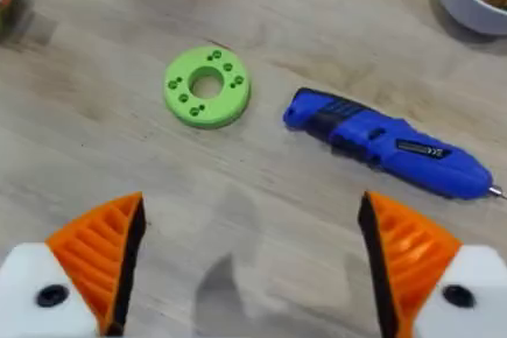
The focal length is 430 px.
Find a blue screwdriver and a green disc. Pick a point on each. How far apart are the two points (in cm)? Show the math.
Blue screwdriver: at (368, 135), depth ≈ 40.7 cm
Green disc: at (205, 112), depth ≈ 43.6 cm
Gap across the image ≈ 16.0 cm
Depth gap = 43.6 - 40.7 = 2.9 cm
Straight-line distance = √(gap across the image² + depth gap²) = √(16.0² + 2.9²) = 16.3 cm
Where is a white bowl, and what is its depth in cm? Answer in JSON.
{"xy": [487, 19], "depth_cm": 42.4}
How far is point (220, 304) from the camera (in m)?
0.407
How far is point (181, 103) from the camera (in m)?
0.439
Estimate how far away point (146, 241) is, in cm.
42.3
